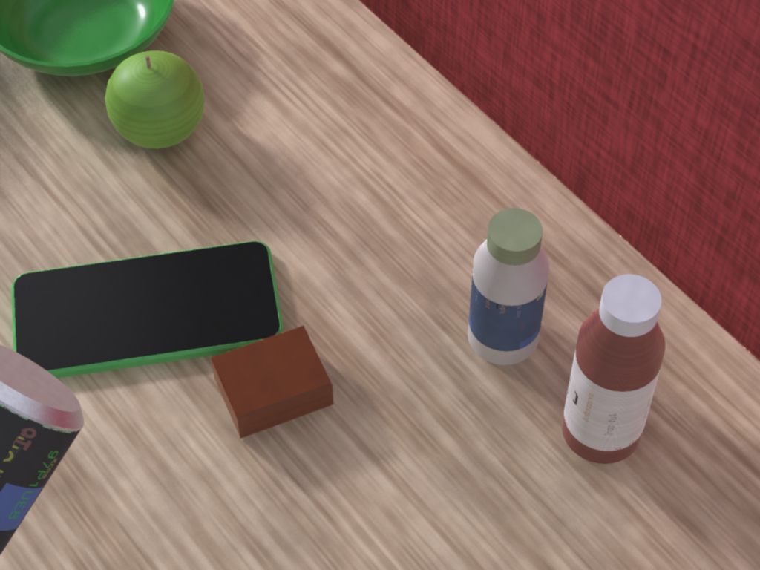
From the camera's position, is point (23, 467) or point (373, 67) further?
point (373, 67)

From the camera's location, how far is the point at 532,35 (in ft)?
4.118

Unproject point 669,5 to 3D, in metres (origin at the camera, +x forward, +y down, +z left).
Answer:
(1.084, -0.203, -0.210)

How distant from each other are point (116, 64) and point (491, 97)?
46.0 centimetres

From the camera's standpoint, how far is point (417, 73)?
102.8cm

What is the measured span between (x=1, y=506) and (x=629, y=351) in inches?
15.02

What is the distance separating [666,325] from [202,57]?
0.374 metres

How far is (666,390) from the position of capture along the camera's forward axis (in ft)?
2.878

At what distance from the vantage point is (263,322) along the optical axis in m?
0.897

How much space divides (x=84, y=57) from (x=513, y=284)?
0.380m

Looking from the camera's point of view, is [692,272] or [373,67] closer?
[373,67]

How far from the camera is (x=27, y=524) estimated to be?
2.717ft

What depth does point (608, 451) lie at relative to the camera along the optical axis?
838 mm

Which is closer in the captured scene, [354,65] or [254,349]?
[254,349]

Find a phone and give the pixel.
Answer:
(145, 309)

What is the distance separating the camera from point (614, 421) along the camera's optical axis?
810 millimetres

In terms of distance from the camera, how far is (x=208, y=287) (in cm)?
91.2

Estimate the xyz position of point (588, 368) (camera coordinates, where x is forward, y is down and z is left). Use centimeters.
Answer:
(78.4, 4.4, -11.0)
